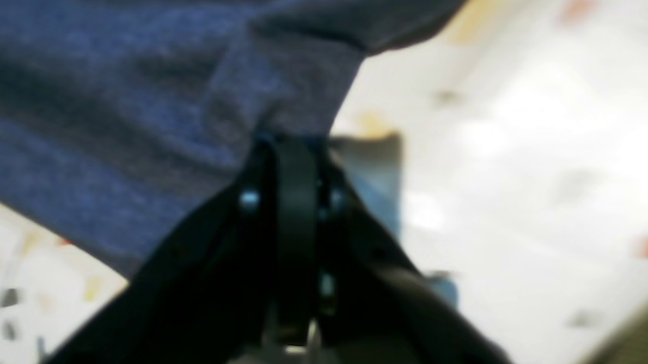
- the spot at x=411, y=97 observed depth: 0.107 metres.
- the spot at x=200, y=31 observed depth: 0.115 metres.
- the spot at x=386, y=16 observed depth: 0.104 metres.
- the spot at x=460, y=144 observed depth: 0.105 metres.
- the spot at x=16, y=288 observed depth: 0.142 metres.
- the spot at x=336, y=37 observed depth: 0.107 metres.
